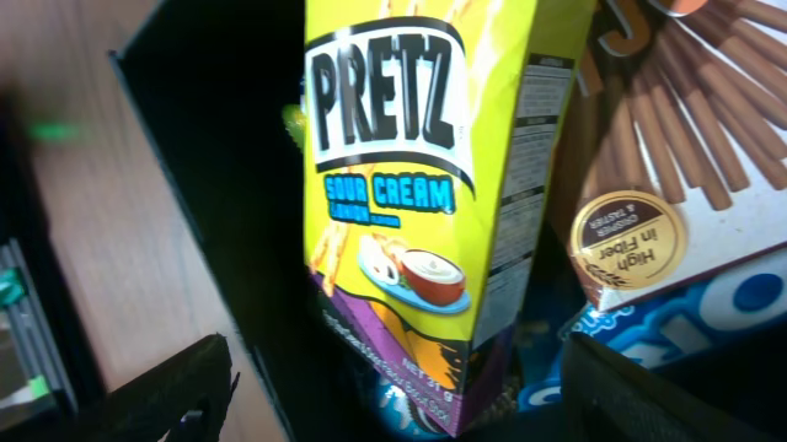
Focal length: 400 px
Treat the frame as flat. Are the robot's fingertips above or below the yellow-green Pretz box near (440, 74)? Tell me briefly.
In the frame, the robot's fingertips are below the yellow-green Pretz box near (440, 74).
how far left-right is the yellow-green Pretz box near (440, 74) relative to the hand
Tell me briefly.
Should be 1.1 cm right.
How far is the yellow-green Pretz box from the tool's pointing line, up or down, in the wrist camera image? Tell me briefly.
The yellow-green Pretz box is 6.4 cm up.
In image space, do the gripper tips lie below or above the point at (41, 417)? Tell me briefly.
In the picture, the gripper tips are above the point at (41, 417).
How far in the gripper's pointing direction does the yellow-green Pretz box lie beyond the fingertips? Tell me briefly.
About 1.8 cm, forward only.
